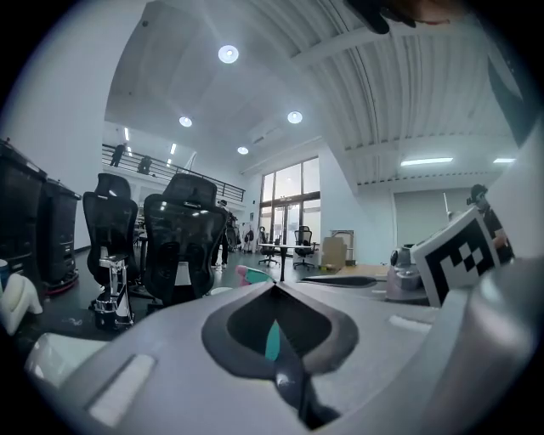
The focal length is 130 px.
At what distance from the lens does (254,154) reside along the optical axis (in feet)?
19.907

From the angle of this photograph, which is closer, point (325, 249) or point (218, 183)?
point (325, 249)

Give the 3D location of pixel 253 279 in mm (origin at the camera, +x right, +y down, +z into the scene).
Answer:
(-33, 103, 202)

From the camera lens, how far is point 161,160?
13.473ft

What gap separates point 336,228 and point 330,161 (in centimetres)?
241.6

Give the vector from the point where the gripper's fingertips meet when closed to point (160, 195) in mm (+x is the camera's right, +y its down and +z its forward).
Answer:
(-603, -170, 434)

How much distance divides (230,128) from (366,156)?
5.122 metres

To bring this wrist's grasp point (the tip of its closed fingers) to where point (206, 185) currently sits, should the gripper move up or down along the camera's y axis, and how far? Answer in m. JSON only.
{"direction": "up", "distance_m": 0.248}

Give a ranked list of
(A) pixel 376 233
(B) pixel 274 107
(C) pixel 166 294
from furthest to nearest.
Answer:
(B) pixel 274 107 > (A) pixel 376 233 > (C) pixel 166 294

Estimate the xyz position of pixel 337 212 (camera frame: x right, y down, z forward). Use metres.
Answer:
(2.073, -0.164, 3.914)

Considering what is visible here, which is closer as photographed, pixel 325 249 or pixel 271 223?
pixel 325 249

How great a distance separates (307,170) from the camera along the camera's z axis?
16.845 ft

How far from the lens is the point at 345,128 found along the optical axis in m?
1.651

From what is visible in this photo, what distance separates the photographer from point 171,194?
0.597 metres

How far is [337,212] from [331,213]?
20.0 cm

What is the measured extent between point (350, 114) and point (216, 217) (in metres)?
2.169

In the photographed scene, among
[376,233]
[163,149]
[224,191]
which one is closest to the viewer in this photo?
[376,233]

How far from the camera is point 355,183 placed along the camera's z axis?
10.553 feet

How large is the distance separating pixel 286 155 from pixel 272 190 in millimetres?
1831

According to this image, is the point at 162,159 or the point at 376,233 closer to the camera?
the point at 376,233

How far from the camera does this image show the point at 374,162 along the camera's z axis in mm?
2339

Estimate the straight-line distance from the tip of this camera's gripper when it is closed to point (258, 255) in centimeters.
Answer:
542.8

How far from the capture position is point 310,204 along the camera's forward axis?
487.2 cm

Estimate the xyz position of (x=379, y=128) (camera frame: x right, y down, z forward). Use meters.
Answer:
(1.697, -1.428, 1.446)

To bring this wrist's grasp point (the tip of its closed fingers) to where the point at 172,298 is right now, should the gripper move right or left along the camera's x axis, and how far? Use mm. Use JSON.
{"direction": "left", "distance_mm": 609}

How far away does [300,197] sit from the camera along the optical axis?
16.904ft

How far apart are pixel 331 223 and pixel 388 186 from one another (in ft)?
6.915
